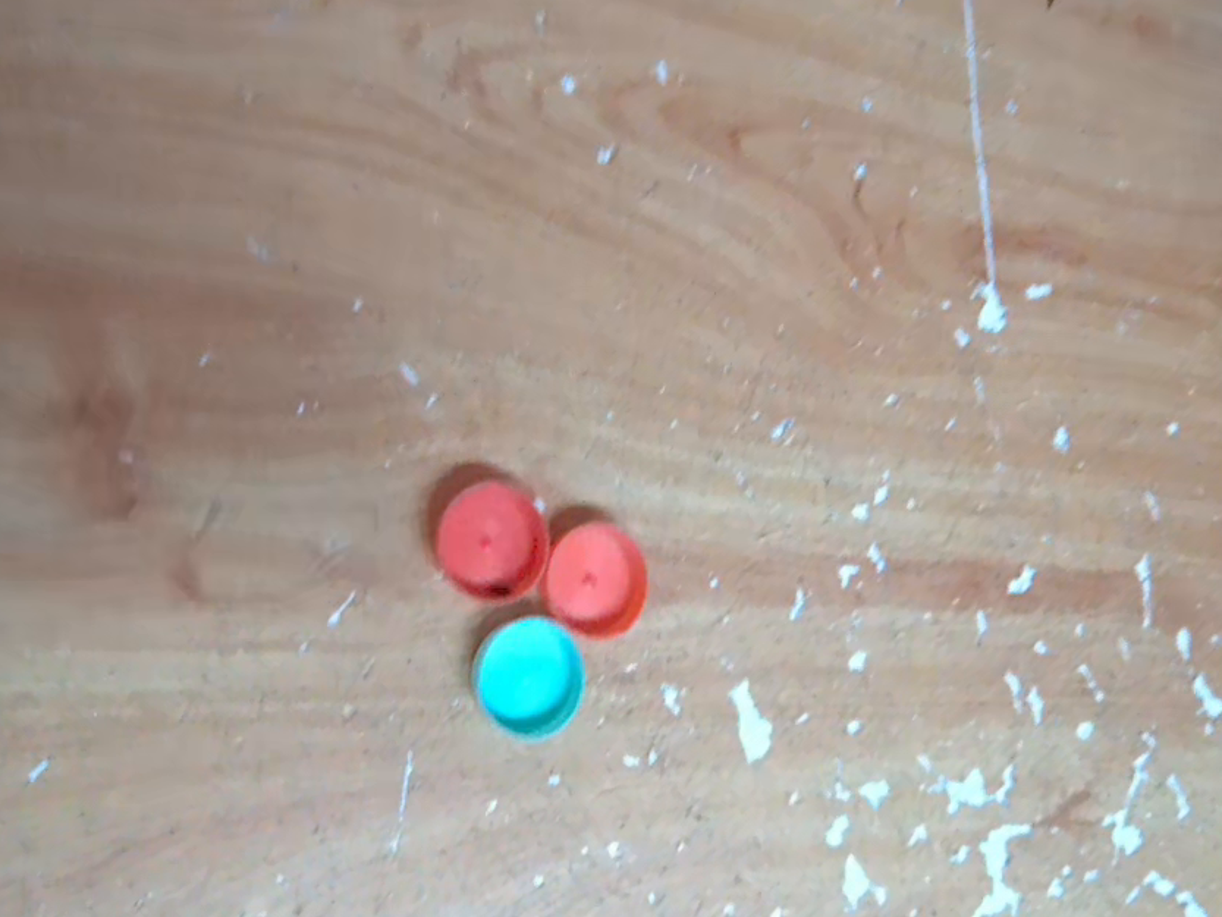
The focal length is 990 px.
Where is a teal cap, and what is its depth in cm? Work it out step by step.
Pixel: (530, 680)
Edges: (504, 625), (558, 733)
Span in the image = √((558 - 504)² + (733 - 625)²) = 121 px
Real span ≈ 2.7 cm
Distance from the camera = focal length × real span / span in the image = 990 × 2.7 / 121 = 22.1 cm
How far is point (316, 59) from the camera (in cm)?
22.2
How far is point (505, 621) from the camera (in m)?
0.236
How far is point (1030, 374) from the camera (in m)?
0.303
